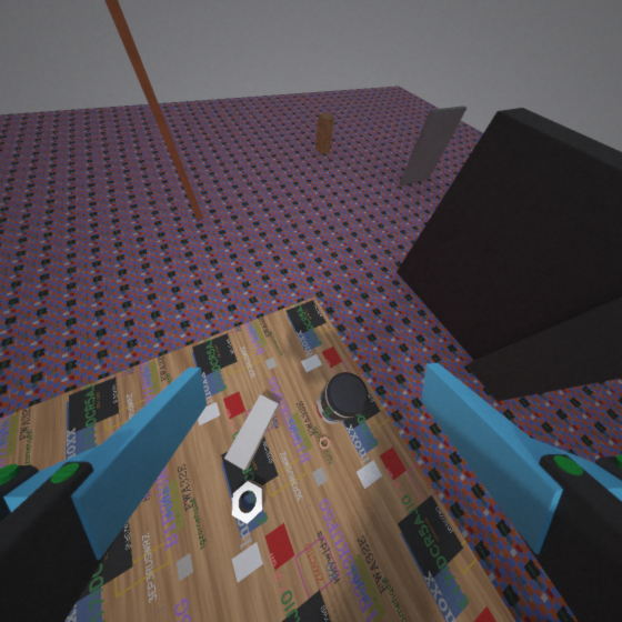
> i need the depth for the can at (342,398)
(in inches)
~10.5 inches.
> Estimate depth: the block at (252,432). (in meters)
~0.331 meters.
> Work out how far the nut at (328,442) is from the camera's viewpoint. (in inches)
~13.8 inches.
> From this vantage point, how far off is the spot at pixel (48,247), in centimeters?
~163.2 centimeters.
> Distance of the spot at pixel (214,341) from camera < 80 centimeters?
Yes.
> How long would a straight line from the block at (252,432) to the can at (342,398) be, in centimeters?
~16.3 centimeters.
